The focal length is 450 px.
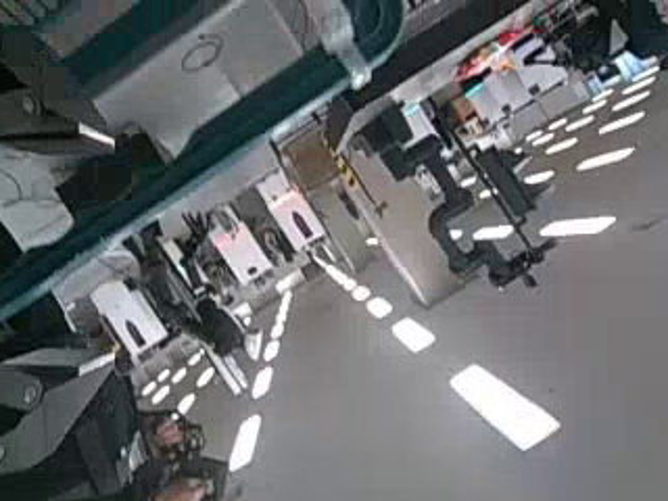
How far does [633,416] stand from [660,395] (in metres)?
0.187

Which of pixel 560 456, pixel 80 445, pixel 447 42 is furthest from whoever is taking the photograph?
pixel 560 456

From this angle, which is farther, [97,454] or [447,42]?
[447,42]

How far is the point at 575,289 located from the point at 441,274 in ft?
6.033

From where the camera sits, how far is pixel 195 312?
2.361m

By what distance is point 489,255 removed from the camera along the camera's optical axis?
1.739 meters

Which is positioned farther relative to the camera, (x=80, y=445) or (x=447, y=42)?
(x=447, y=42)

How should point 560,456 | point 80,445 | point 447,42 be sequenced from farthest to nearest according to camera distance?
point 560,456 → point 447,42 → point 80,445

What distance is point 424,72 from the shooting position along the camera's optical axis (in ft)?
4.541

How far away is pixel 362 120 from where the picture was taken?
1486 mm

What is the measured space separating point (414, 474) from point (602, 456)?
3.903 ft

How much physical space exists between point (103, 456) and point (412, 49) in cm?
133.1

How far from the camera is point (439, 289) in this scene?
5.692 metres

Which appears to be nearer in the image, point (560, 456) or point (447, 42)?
point (447, 42)

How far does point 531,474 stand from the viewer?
2.492m

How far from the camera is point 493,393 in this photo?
334.9 cm

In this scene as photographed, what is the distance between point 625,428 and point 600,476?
32.9 cm

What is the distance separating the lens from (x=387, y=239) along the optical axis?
18.103 ft

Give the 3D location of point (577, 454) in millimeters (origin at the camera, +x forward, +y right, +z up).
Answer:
(2438, 1283, -1081)

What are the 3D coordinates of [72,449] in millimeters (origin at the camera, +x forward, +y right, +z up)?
(945, -571, -436)

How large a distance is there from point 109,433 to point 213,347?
4.435ft

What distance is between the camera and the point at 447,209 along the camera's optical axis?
1.674 m

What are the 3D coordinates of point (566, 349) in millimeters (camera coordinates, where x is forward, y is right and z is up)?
(3312, 1661, -713)
